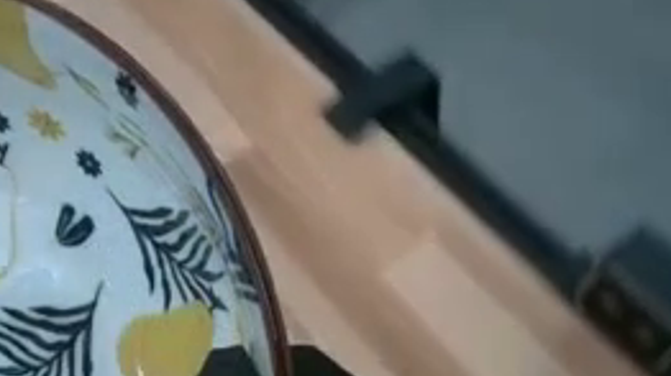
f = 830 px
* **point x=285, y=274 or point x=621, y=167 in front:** Point x=285, y=274
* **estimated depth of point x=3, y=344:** 5.8 inches
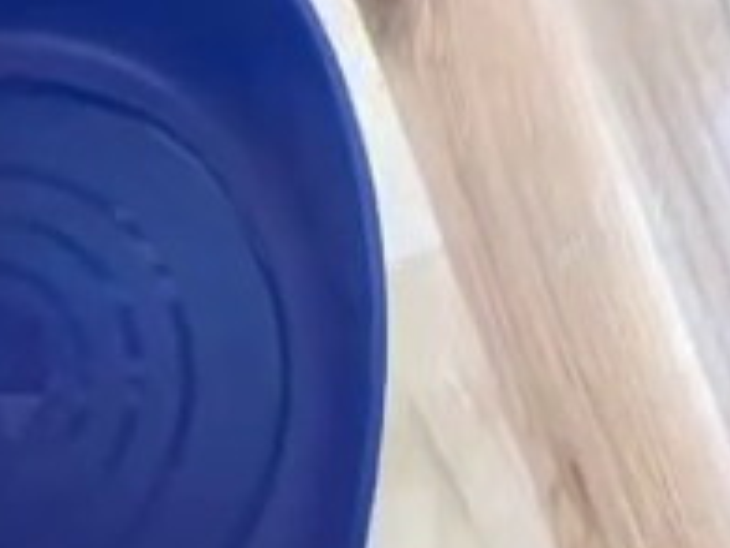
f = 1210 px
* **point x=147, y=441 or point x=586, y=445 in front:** Point x=147, y=441
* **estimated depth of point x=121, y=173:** 5.8 inches
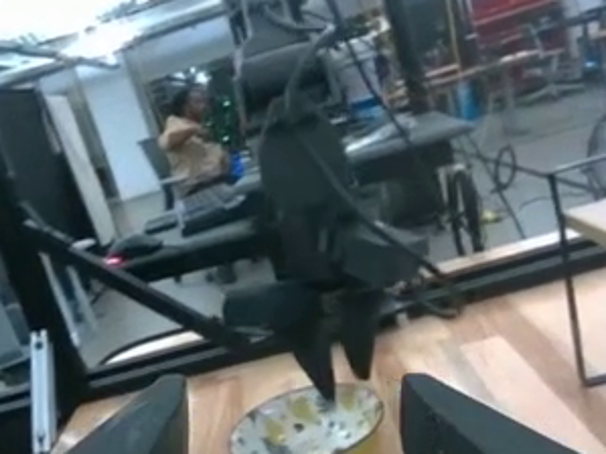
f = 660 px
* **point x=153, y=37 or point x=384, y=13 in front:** Point x=384, y=13
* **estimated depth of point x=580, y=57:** 157.0 inches
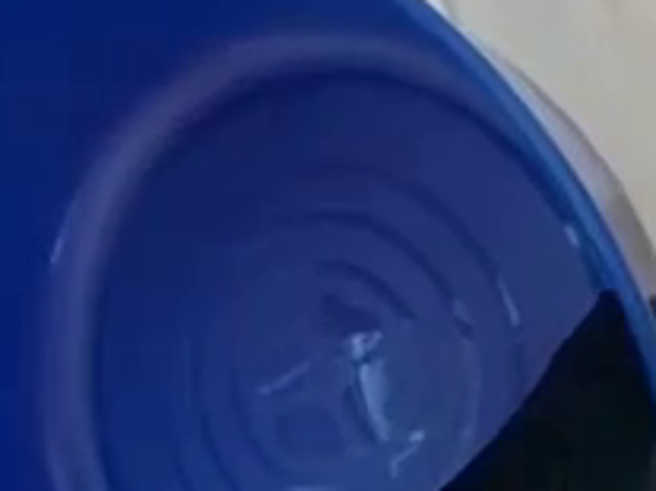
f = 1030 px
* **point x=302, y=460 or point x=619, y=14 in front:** Point x=302, y=460
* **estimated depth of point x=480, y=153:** 5.2 inches
